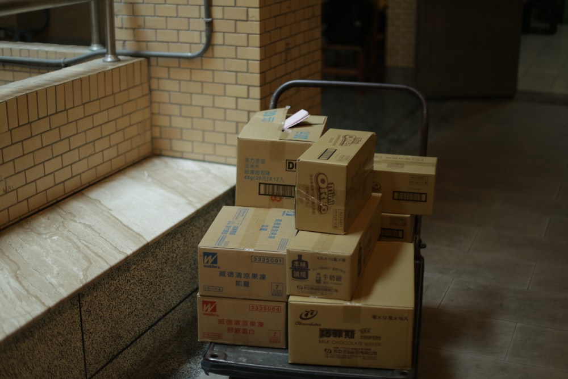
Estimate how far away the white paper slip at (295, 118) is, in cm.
267.4
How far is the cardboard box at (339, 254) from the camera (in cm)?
212.1
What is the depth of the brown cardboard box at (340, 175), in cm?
220.5
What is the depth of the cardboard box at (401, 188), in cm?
259.6
